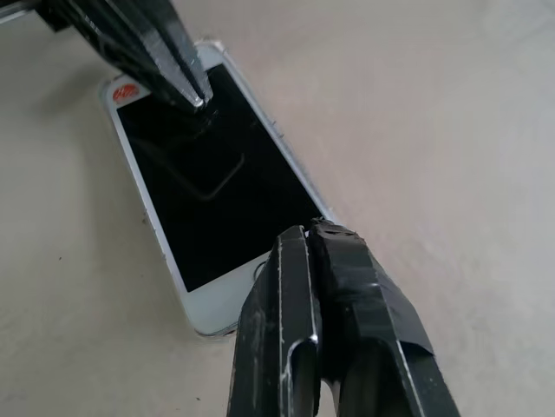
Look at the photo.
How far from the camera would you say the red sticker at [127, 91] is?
About 15.7cm.

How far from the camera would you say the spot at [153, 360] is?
About 11.6cm.

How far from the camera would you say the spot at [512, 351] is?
About 11.1cm.

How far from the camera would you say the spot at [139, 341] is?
About 11.9cm.

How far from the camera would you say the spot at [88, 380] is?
About 11.5cm.

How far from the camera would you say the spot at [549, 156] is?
About 14.0cm.

